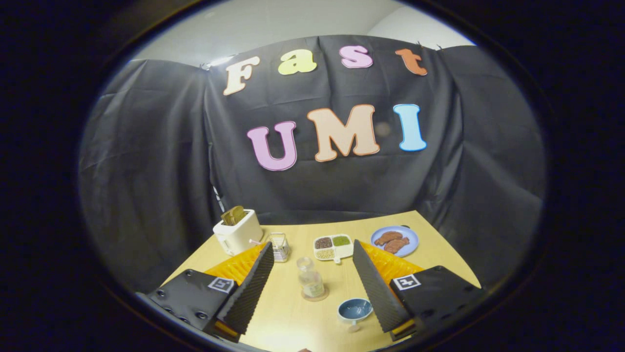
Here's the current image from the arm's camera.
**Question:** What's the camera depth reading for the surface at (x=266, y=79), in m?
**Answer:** Roughly 0.723 m from the viewpoint.

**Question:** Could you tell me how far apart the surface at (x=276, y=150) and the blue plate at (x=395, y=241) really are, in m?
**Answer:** About 0.773 m apart.

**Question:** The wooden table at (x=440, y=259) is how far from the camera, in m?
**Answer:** About 0.366 m from the camera.

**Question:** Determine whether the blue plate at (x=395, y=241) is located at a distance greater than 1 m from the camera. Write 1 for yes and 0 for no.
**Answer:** 0

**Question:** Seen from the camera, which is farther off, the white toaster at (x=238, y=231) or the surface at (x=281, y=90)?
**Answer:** The surface at (x=281, y=90) is the more distant one.

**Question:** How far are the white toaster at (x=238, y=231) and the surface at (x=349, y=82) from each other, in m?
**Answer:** ~0.978 m

